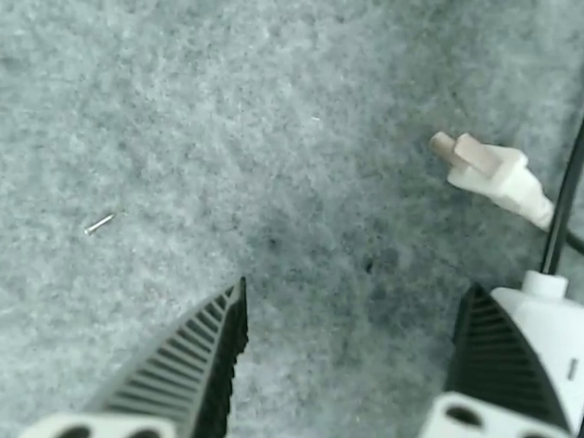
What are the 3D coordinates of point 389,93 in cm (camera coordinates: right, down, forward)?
(3.1, -4.0, 13.3)

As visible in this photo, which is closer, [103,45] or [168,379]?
[168,379]

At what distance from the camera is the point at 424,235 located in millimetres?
139

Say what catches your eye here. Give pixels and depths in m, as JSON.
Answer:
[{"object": "small metal pin", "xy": [100, 223], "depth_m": 0.129}, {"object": "loose white two-prong plug", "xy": [490, 173], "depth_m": 0.119}, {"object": "white outlet socket", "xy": [551, 316], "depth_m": 0.124}]

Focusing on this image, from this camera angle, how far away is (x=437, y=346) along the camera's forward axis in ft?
0.47

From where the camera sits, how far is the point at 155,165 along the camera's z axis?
0.422ft

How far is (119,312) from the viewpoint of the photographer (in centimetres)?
13.3

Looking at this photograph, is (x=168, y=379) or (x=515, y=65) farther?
(x=515, y=65)

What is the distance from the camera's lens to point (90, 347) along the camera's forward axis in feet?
0.44

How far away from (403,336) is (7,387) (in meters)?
0.13

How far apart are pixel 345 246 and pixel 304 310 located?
0.082ft

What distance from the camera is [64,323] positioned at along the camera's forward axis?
0.13m

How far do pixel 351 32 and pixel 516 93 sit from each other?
58 mm

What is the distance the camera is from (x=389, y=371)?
0.467ft

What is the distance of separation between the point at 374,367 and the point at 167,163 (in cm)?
9.5

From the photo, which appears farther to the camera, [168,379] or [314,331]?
[314,331]

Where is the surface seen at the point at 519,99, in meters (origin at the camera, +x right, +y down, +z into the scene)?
(0.074, -0.039, 0.137)

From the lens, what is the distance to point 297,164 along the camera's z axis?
0.434ft
